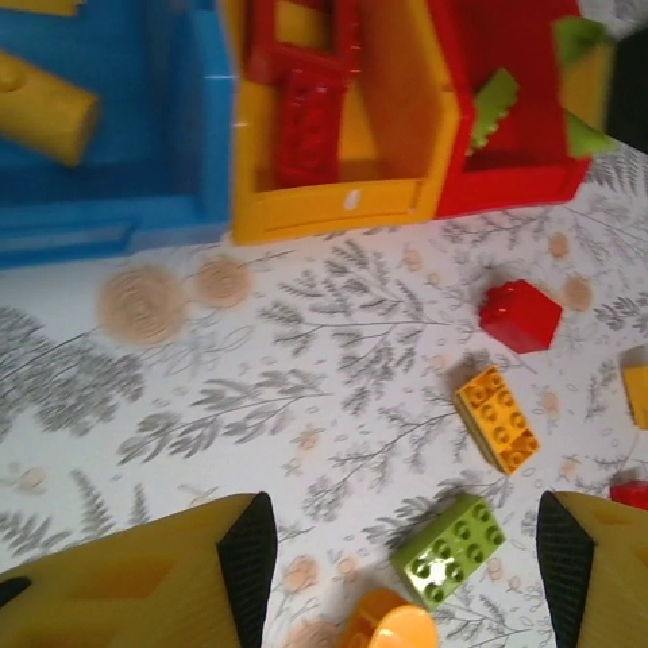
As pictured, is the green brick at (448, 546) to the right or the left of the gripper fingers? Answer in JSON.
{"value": "right"}
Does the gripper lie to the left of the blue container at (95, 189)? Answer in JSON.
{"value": false}
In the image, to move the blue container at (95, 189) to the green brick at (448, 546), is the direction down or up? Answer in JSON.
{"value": "down"}
